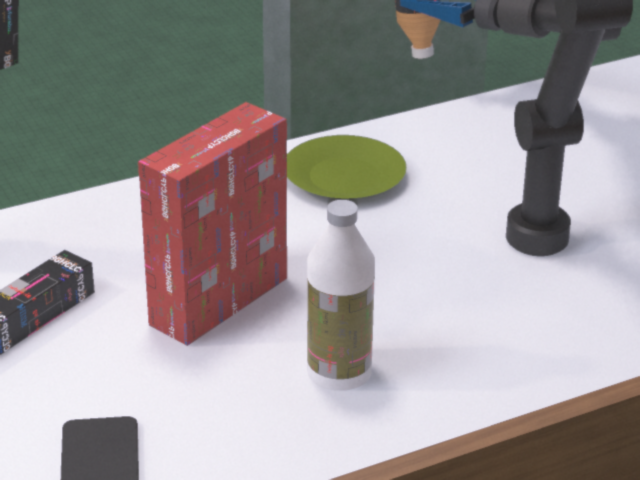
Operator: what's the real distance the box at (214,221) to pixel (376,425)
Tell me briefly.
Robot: Close to 0.27 m.
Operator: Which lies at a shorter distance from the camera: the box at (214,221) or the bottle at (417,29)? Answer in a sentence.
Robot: The nearer one is the box.
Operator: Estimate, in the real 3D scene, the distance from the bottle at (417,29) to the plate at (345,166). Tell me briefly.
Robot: ~0.28 m
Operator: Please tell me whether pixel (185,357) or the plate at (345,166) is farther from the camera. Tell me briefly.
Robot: Probably the plate at (345,166).
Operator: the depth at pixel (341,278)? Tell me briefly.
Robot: About 1.59 m from the camera.
